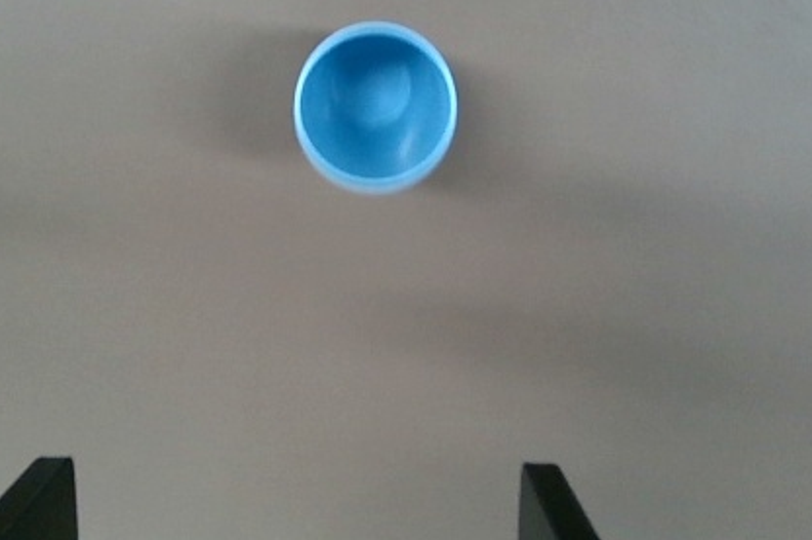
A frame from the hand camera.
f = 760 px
(1) Operator check: the light-blue cup left or right of TCP?
Solution: right
(2) Given the gripper's current pointing direction, how far ahead of the fingertips is the light-blue cup (inches)?
Solution: 12.2 in
(3) vertical distance from gripper axis to the light-blue cup (end-effector frame) (inches)?
Solution: 3.6 in up
